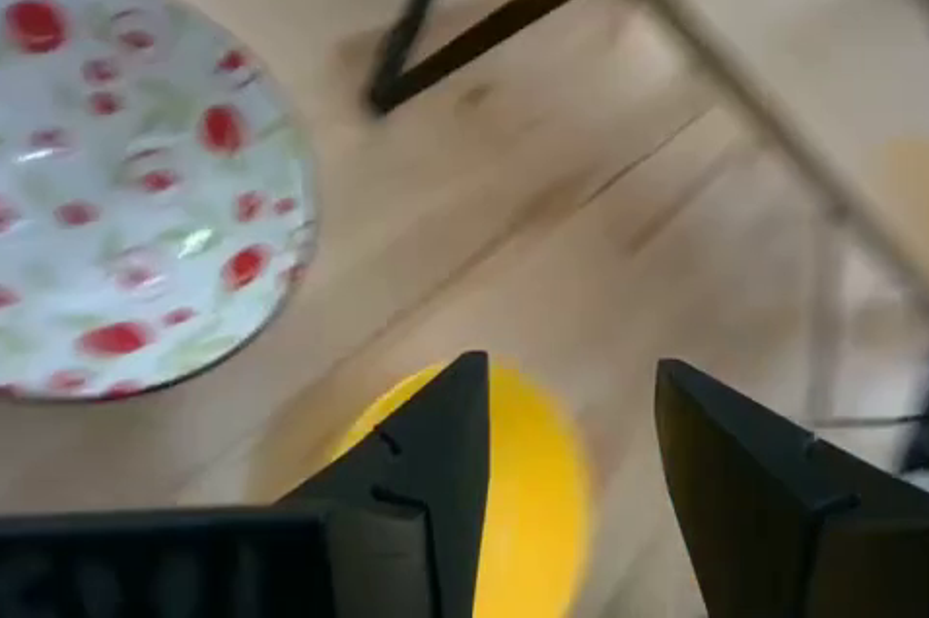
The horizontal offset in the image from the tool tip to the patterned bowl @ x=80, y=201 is 152 mm to the left.
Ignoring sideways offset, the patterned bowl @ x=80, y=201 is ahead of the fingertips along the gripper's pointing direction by 97 mm.
